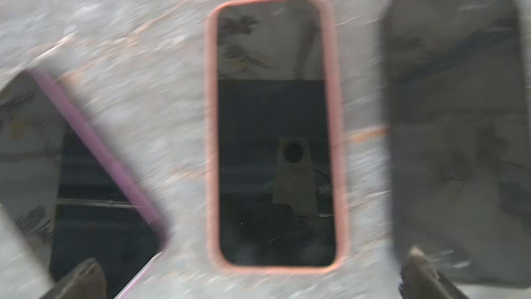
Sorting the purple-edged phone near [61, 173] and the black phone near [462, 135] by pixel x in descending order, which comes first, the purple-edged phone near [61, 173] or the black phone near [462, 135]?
the black phone

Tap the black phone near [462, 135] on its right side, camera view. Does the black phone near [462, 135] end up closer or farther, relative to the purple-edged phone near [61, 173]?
closer

